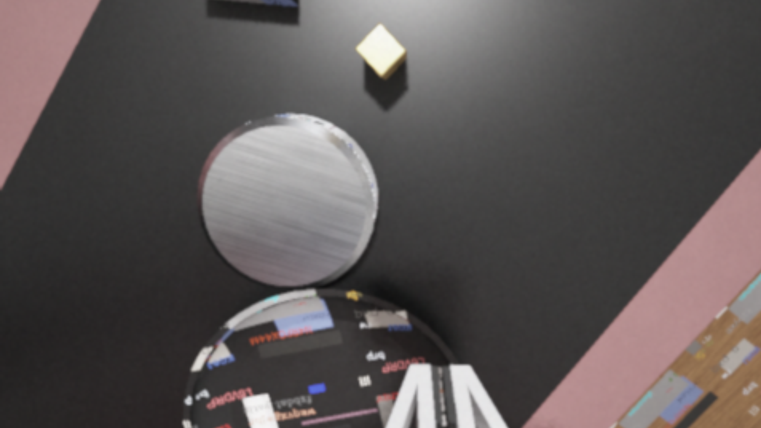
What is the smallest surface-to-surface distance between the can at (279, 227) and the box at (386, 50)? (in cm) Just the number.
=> 3.3
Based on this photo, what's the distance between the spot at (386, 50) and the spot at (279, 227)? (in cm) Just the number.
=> 9.6
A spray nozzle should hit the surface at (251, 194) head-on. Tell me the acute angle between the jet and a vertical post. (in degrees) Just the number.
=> 0
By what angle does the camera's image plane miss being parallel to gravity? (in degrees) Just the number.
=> 78
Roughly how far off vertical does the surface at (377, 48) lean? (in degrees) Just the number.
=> 90
